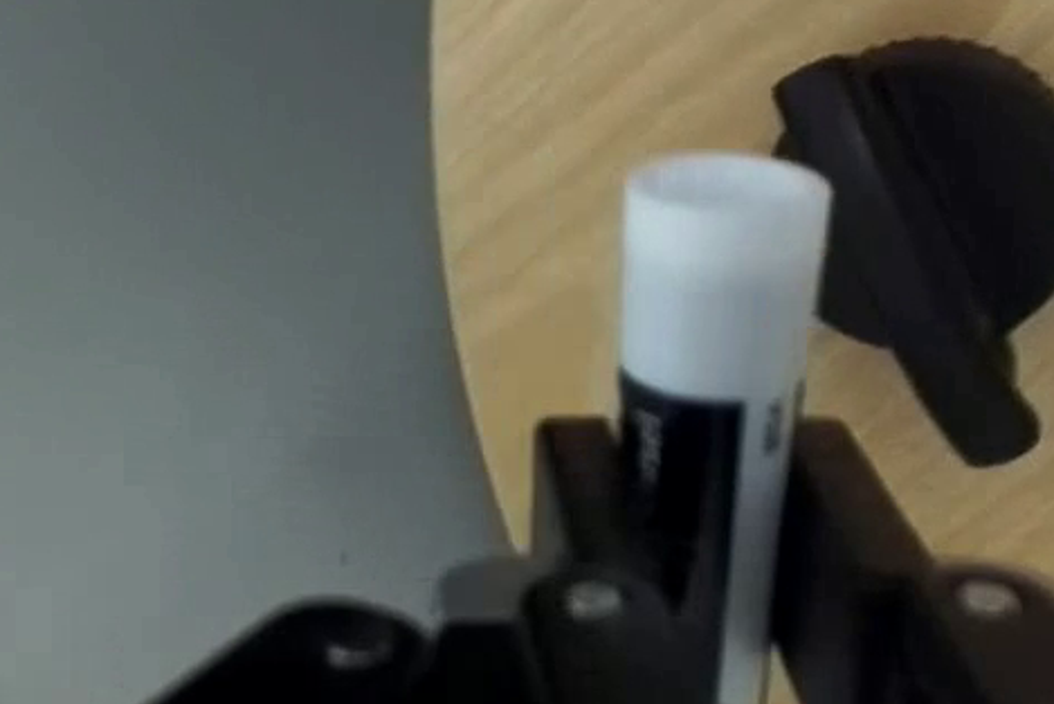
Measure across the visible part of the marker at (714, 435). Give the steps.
Real size ≈ 1.6 cm
Edges: (619, 422), (788, 445)
Size in pixels = √((788 - 619)² + (445 - 422)²) = 171 px
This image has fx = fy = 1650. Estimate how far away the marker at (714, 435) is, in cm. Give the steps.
Distance = focal length · real size / size in pixels = 1650 · 1.6 / 171 = 15.4 cm
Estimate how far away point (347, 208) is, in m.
0.751
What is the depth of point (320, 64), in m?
0.844
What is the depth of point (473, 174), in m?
0.416
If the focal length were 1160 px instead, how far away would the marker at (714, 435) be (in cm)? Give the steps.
Distance = focal length · real size / size in pixels = 1160 · 1.6 / 171 = 10.9 cm
